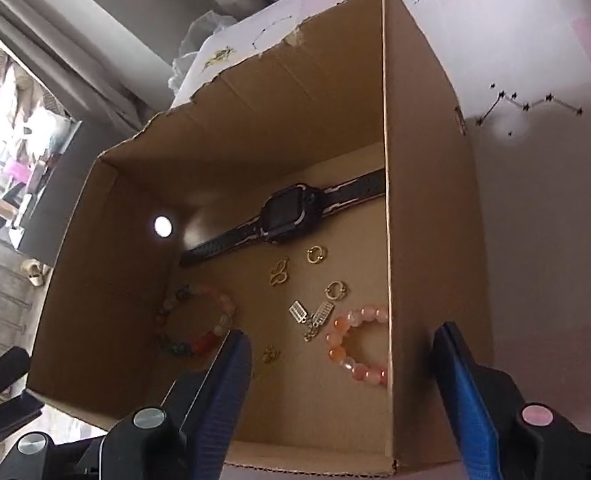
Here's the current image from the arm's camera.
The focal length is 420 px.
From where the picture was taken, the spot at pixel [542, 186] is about 19.5 centimetres away.
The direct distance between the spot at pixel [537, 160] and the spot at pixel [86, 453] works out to 23.8 centimetres.
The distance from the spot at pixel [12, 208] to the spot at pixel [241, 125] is 159.2 centimetres.
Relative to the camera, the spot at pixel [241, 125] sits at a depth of 29.3 centimetres.
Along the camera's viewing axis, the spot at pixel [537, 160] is 20.2 centimetres out.
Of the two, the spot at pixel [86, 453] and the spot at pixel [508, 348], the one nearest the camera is the spot at pixel [86, 453].
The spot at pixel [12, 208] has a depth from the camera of 142.5 centimetres.
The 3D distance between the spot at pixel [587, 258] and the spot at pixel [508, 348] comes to 5.9 centimetres.
